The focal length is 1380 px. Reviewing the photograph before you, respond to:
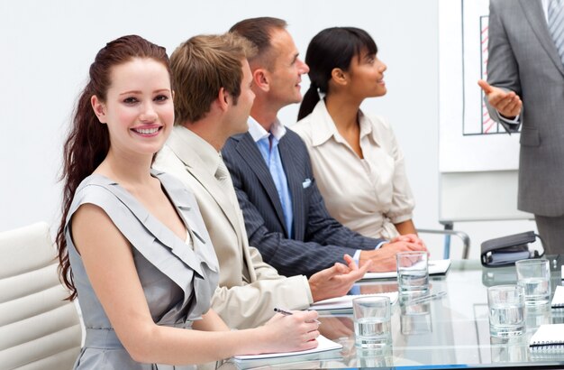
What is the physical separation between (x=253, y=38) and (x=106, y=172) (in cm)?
204

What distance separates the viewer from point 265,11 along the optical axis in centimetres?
755

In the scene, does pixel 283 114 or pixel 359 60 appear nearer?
pixel 359 60

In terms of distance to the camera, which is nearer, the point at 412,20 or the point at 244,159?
the point at 244,159

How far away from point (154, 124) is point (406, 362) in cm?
71

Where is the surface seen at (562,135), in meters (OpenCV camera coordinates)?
(1.02, -0.18, 5.05)

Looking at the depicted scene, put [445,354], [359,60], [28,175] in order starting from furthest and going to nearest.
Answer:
[28,175], [359,60], [445,354]

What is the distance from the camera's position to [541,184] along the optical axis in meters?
5.17

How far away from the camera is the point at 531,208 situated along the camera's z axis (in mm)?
5236

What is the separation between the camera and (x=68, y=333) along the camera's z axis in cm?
341

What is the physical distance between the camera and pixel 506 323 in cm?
262

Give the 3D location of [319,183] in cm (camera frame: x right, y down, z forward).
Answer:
(14, -1, 514)

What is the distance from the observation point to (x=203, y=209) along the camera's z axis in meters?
3.30

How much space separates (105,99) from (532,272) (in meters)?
1.09

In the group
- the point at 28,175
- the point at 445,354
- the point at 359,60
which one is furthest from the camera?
the point at 28,175

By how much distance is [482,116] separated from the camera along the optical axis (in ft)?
20.2

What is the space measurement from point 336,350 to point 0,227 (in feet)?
15.3

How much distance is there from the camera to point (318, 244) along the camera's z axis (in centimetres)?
445

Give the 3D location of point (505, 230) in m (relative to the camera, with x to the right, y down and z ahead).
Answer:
(1.30, 0.26, 8.03)

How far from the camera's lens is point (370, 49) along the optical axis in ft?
17.8

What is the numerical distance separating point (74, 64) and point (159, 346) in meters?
4.81

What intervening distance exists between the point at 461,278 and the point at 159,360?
1.39 metres
